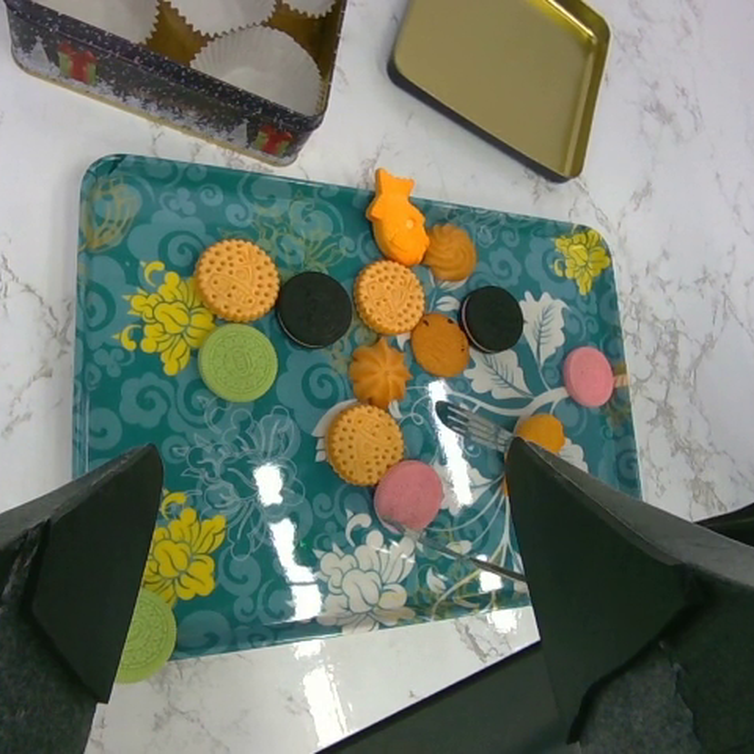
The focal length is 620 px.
Query: the depth at the black cookie located at 313,307? I need it in centimeters. Round it.
Result: 36 cm
Query: does the gripper need to shift right to line up with the pink cookie located at 410,490
Answer yes or no.
Result: yes
Query: How far is the fingertip position from the tray located at 511,66? I need it in centimeters. Round it.
Result: 45 cm
Query: Robot, how far forward along the gripper's pointing direction is the pink cookie located at 410,490 from your fingertips? I need it in centimeters. Round it.
Result: 10 cm
Query: The black cookie located at 313,307 sits on which side of the fingers, left or right?
Result: left
